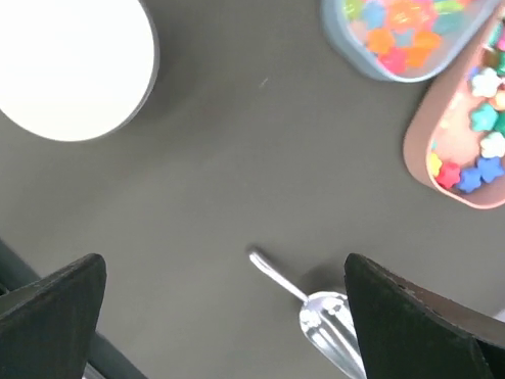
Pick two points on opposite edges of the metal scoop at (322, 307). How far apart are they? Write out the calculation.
Real span ~ 4.6 cm
Edges: (299, 324), (341, 294)
Apparent span = sqrt((341 - 299)**2 + (324 - 294)**2) = 52 px
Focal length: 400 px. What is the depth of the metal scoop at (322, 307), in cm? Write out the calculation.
Depth = focal length * real span / apparent span = 400 * 4.6 / 52 = 35.4 cm
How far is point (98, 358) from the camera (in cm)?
36.5
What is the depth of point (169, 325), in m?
0.362
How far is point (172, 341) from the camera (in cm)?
36.7
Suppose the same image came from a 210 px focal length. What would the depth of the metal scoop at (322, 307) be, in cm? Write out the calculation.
Depth = focal length * real span / apparent span = 210 * 4.6 / 52 = 18.6 cm
